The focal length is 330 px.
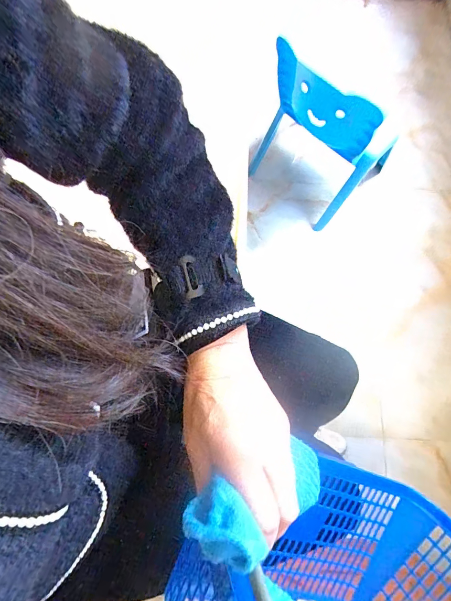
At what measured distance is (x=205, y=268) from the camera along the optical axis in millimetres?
250

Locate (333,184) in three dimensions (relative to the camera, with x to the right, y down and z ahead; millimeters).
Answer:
(389, -418, 1200)

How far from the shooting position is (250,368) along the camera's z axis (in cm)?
25.3

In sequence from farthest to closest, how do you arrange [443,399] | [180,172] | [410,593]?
1. [443,399]
2. [410,593]
3. [180,172]

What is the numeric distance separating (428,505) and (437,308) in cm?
91.8

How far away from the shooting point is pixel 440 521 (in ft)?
1.30

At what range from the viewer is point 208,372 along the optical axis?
23.3cm

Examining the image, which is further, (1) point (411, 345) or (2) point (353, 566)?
(1) point (411, 345)

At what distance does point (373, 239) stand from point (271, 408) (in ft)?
3.80

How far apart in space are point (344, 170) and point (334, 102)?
0.42 m

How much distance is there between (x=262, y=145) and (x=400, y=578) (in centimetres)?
117.7

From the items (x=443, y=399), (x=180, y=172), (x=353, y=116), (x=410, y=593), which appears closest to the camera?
(x=180, y=172)

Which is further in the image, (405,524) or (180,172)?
(405,524)

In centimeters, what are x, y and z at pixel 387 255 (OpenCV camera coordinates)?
(59.4, -16.6, 122.2)

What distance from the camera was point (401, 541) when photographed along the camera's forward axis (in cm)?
41.4

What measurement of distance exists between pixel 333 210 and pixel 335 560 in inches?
37.44

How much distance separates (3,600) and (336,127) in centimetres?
94.4

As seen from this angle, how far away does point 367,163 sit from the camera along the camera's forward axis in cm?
92.4

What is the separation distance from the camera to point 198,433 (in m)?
0.22

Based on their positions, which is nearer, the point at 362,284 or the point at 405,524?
the point at 405,524

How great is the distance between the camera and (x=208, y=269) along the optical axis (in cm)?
25.0

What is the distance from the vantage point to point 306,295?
131.5 centimetres

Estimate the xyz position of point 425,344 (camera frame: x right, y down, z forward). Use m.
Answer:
(0.694, 0.152, 1.158)
